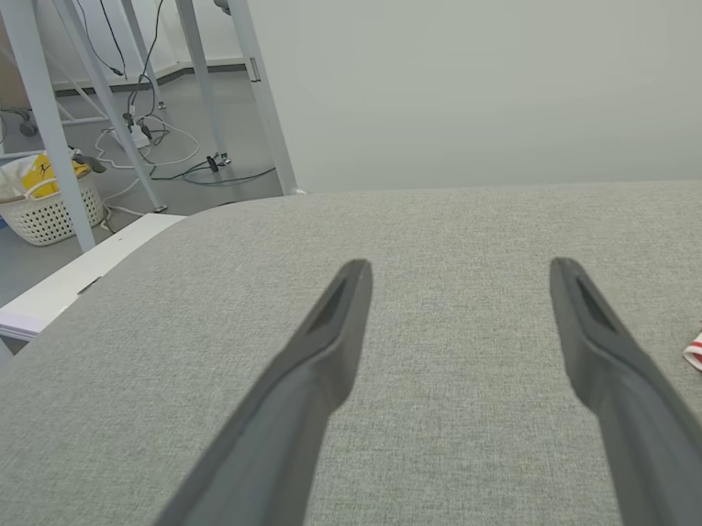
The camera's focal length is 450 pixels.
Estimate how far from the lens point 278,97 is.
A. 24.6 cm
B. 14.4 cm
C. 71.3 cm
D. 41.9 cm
C
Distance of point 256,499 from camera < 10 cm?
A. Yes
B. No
A
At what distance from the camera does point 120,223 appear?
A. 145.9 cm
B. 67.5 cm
A
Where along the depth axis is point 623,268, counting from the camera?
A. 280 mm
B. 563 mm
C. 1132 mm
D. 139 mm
A
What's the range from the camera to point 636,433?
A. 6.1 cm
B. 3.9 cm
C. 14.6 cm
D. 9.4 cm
A
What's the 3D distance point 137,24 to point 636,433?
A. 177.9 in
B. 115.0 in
B
